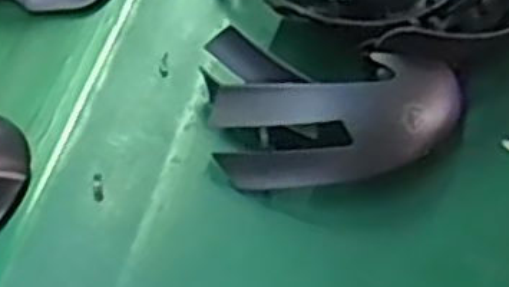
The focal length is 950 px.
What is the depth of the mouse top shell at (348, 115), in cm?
45.8
